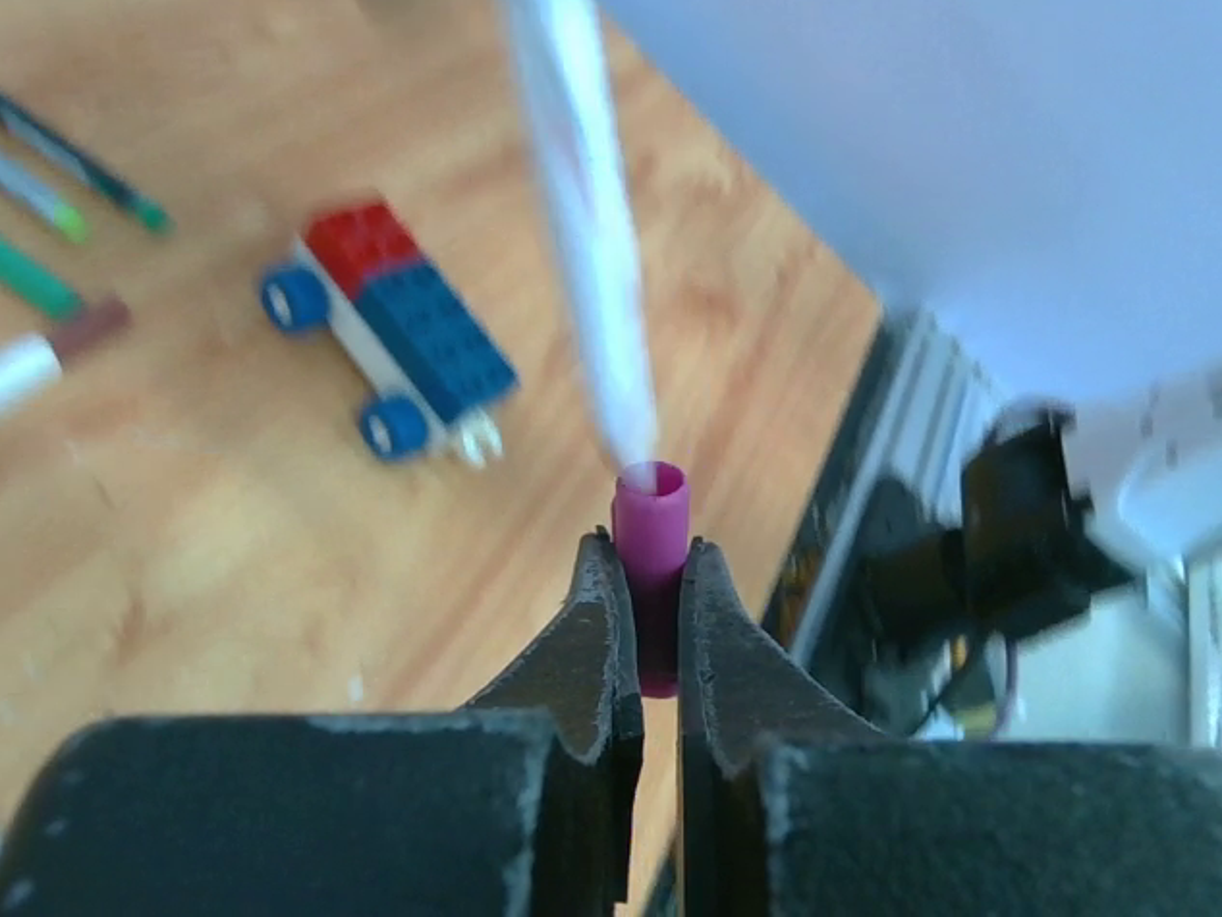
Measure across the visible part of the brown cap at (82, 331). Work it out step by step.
Actual span ≈ 2.7 cm
Edge pixels: (55, 349), (125, 305)
Span in pixels = sqrt((125 - 55)^2 + (349 - 305)^2) = 83 px
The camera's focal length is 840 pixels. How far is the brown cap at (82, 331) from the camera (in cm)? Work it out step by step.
Distance from the camera = focal length * actual span / span in pixels = 840 * 2.7 / 83 = 27.3 cm
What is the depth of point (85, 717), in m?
0.24
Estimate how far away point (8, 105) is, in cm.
29.5
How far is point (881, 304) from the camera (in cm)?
65.9
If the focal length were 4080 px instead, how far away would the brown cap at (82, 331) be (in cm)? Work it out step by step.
Distance from the camera = focal length * actual span / span in pixels = 4080 * 2.7 / 83 = 132.7 cm
